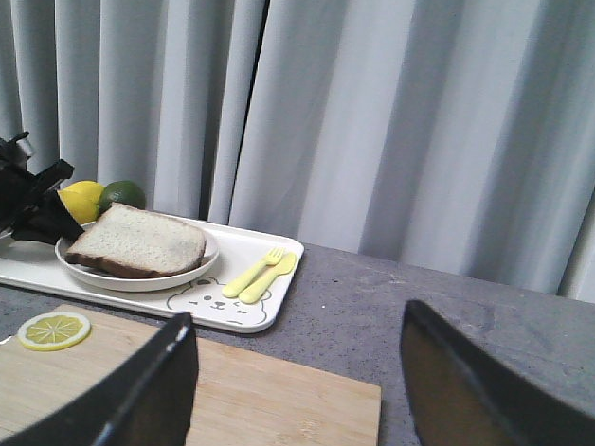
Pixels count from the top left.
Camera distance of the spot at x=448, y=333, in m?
0.095m
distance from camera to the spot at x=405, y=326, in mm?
122mm
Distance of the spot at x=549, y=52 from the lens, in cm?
63.2cm
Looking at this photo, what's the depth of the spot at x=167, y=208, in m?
0.824m
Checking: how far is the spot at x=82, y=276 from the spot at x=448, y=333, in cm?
51.1cm
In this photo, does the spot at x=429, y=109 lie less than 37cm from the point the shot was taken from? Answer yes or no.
no
